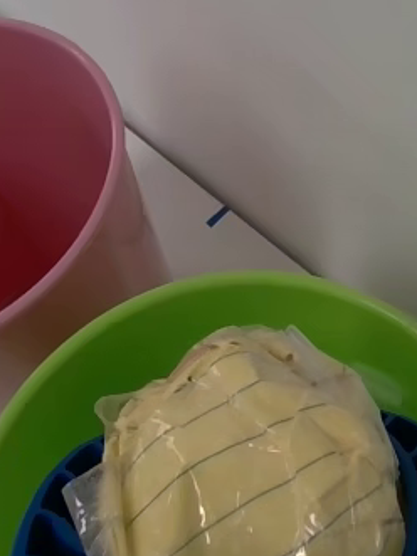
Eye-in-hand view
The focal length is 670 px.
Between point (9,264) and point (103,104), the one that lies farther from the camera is point (9,264).
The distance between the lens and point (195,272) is 18.5 inches.
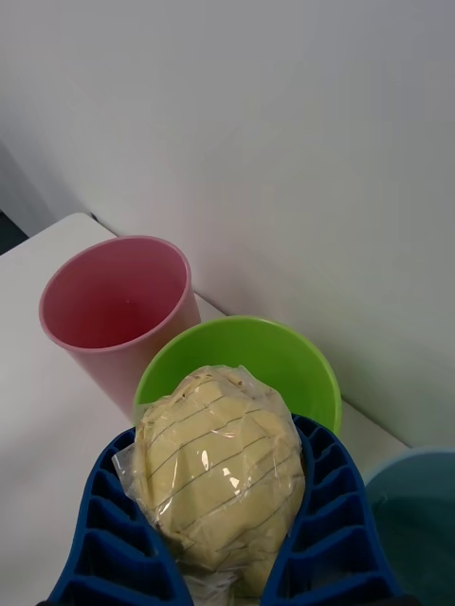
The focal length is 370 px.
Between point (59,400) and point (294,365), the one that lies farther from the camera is point (59,400).
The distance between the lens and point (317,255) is 14.7 inches.
